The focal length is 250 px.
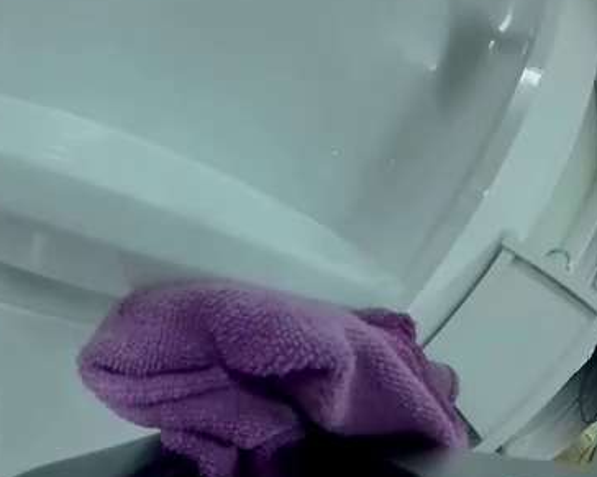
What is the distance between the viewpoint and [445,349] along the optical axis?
0.88 meters

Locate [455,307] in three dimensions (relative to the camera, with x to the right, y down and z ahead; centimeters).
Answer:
(66.0, 25.9, 93.1)

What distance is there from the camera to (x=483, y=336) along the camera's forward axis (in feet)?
2.63

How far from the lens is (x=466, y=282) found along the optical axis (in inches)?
34.99

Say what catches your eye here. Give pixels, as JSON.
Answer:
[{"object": "purple cloth", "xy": [266, 364]}, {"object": "water dispenser", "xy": [235, 118]}]

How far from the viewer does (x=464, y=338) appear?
84.7 centimetres

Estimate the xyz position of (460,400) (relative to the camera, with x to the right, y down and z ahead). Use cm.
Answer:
(65.6, 59.1, 75.3)

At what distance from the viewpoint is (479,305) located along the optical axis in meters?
0.85

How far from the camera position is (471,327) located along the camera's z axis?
33.35 inches

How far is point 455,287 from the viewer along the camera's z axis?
2.845 feet

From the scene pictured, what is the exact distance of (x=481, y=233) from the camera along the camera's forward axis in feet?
2.62
